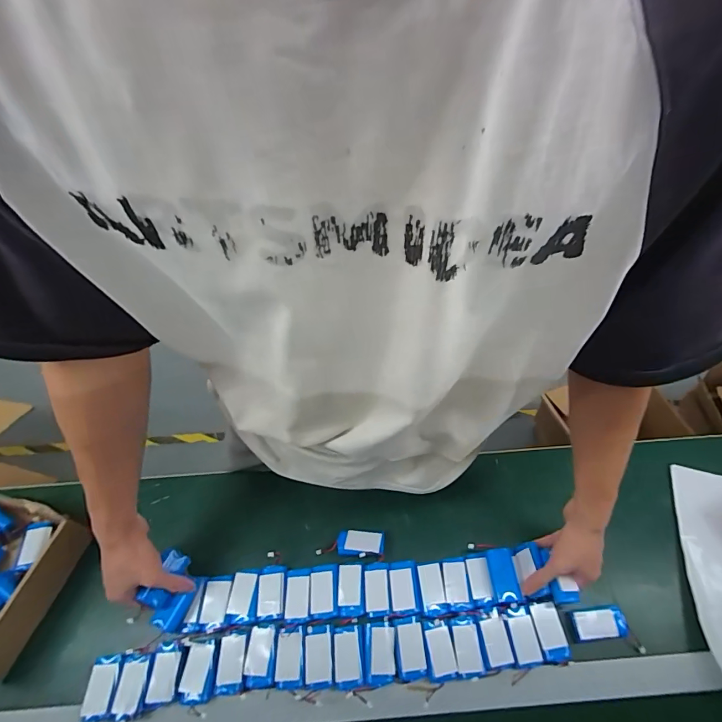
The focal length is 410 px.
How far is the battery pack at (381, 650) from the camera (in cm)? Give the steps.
Endpoints: (378, 621), (382, 685)
Actual size ≈ 8.2 cm
Size in the image = √((382 - 378)² + (685 - 621)²) = 64 px
Depth = focal length × actual size / size in the image = 410 × 8.2 / 64 = 52.5 cm
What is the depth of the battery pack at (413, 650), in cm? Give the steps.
Endpoints: (406, 619), (414, 681)
Actual size ≈ 8.0 cm
Size in the image = √((414 - 406)² + (681 - 619)²) = 63 px
Depth = focal length × actual size / size in the image = 410 × 8.0 / 63 = 52.1 cm
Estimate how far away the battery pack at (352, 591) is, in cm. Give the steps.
Endpoints: (349, 564), (351, 618)
Actual size ≈ 7.5 cm
Size in the image = √((351 - 349)² + (618 - 564)²) = 54 px
Depth = focal length × actual size / size in the image = 410 × 7.5 / 54 = 56.9 cm
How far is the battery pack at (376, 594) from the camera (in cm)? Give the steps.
Endpoints: (375, 563), (377, 618)
Actual size ≈ 7.5 cm
Size in the image = √((377 - 375)² + (618 - 563)²) = 55 px
Depth = focal length × actual size / size in the image = 410 × 7.5 / 55 = 55.9 cm
